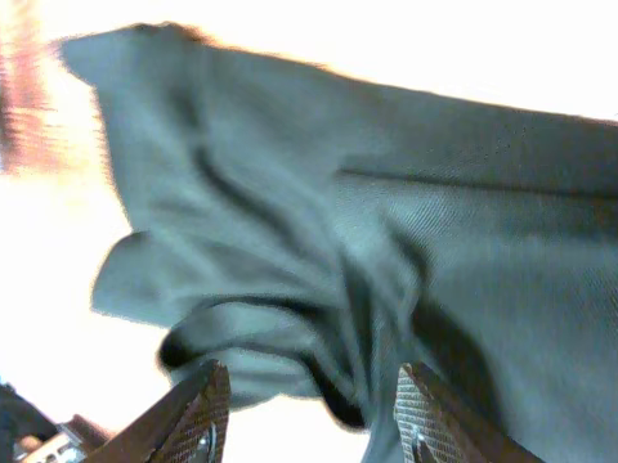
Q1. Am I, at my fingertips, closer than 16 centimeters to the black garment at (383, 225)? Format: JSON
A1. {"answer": true}

